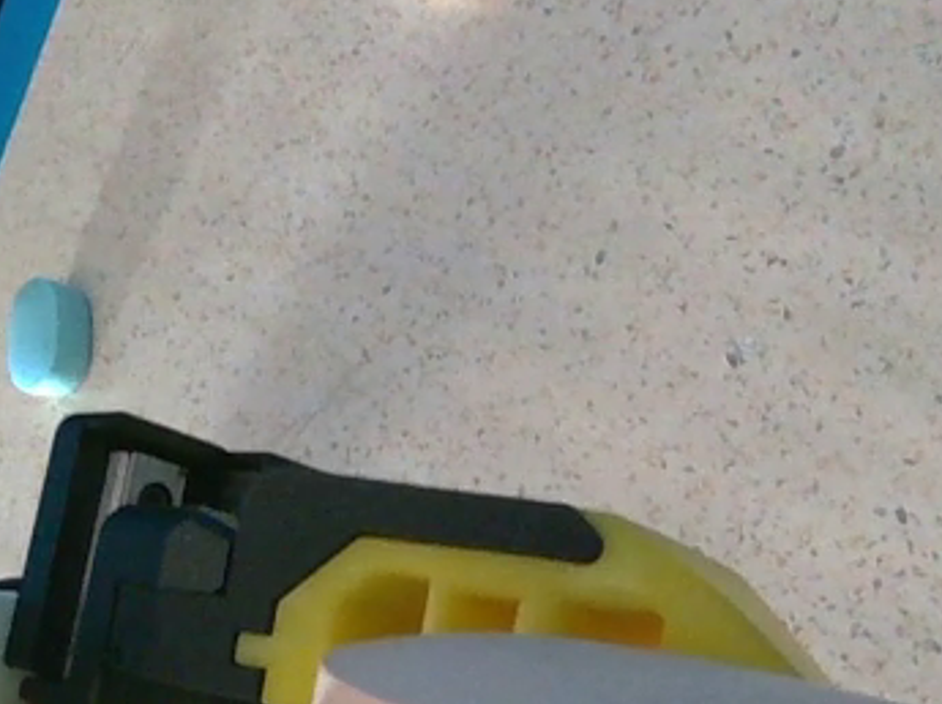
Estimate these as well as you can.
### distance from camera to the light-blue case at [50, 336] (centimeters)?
53.1 centimeters

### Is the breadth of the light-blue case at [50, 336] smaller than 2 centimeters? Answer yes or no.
no

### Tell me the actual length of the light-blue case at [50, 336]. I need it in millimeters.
61 millimeters

